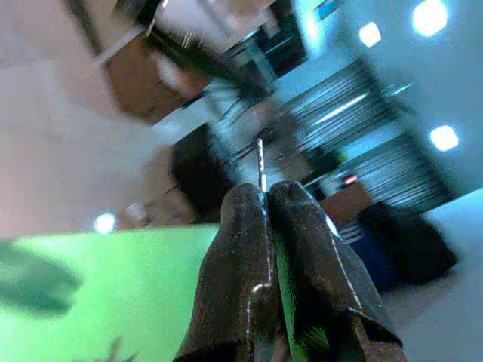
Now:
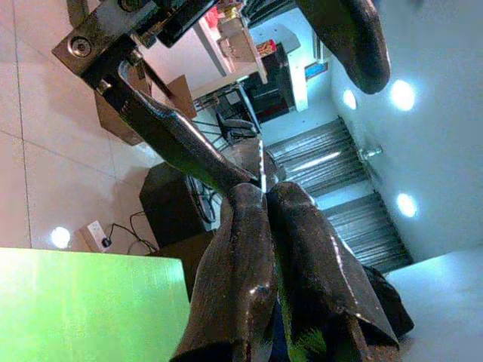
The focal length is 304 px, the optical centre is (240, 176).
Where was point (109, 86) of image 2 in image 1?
moved
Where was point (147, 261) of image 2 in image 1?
[186, 232]
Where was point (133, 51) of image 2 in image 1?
moved
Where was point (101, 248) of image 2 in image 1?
[143, 225]
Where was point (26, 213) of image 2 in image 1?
[70, 205]
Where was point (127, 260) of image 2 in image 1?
[168, 234]
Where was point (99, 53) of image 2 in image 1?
moved
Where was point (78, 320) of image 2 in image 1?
[134, 292]
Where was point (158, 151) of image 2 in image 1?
moved
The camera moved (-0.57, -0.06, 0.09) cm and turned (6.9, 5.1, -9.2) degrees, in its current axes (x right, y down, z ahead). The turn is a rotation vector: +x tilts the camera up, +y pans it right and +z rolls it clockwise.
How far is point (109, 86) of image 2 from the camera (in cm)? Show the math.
In image 1: it moved, so can't triangulate
Depth by eye ≈ 11.5 cm
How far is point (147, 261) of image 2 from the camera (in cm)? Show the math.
In image 1: (186, 232)
Lens distortion: small
Without the rotation = (186, 232) rotated by (-6.9, -5.1, 9.2) degrees = (144, 260)
Parallax in x = 144 - 147 = -3 px, too small to triangulate
Depth by eye ≈ 57.0 cm
